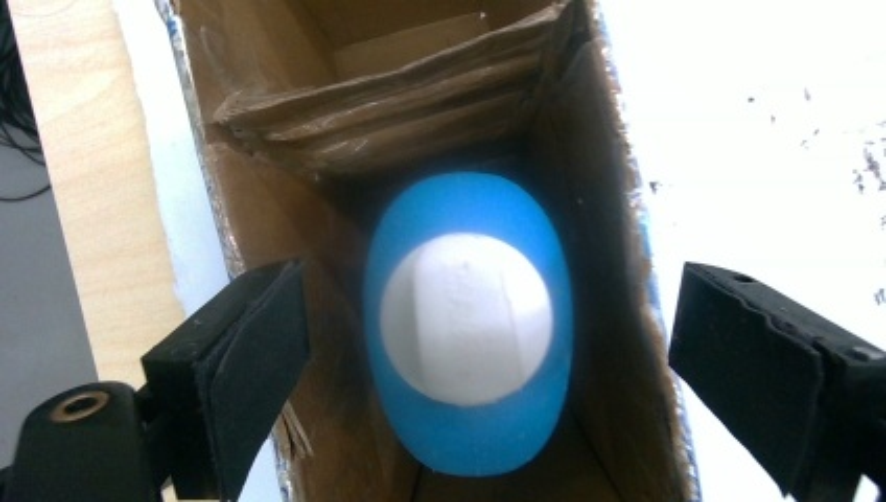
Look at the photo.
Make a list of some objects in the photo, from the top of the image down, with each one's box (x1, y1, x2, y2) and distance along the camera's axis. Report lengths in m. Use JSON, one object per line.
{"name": "brown cardboard box", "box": [176, 0, 692, 502], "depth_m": 0.139}
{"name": "blue oval container", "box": [364, 172, 573, 477], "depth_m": 0.111}

